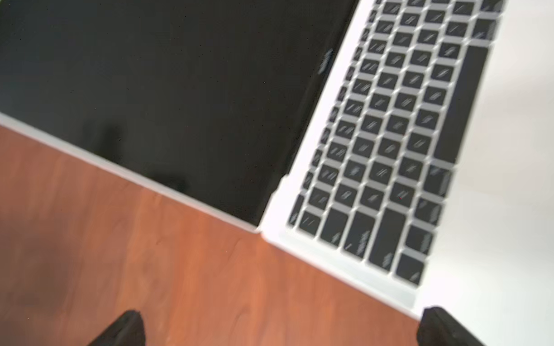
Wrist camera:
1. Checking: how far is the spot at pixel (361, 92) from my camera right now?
25.9 centimetres.
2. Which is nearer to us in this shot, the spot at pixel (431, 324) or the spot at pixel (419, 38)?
The spot at pixel (431, 324).
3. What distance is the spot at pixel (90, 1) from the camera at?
19.0 centimetres.
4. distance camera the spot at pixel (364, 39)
27.2 centimetres.
